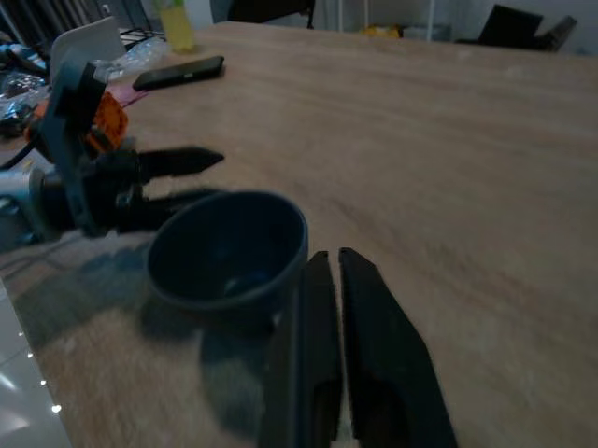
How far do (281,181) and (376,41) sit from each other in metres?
0.40

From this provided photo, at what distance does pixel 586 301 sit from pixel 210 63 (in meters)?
0.60

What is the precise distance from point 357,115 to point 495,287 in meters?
0.26

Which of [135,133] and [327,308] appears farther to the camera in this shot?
[135,133]

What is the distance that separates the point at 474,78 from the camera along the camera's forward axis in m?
0.44

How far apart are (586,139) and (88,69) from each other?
0.38m

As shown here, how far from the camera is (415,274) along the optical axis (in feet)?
0.76

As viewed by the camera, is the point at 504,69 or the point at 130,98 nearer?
the point at 504,69

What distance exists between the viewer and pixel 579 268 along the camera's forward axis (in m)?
0.22

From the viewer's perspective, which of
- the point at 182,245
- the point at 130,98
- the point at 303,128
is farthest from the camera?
the point at 130,98

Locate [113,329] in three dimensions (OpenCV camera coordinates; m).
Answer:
(-0.116, 0.071, 0.235)

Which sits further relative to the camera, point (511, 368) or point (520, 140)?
point (520, 140)

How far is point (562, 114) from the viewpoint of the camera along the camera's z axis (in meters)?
0.35

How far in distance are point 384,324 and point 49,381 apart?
0.732 feet

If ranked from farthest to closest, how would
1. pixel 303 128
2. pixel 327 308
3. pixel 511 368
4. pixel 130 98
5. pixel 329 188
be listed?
pixel 130 98, pixel 303 128, pixel 329 188, pixel 511 368, pixel 327 308

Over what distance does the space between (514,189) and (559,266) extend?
0.08 metres

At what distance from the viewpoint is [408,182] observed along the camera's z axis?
0.31m

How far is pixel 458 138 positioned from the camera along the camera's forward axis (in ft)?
1.14

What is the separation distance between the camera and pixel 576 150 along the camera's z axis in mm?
304

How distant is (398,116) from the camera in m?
0.40

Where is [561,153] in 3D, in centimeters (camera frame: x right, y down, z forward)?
(21.3, -5.1, 30.5)

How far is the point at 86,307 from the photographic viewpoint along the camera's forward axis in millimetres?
251

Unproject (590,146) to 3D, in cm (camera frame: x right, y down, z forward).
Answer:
(23.7, -5.7, 30.6)
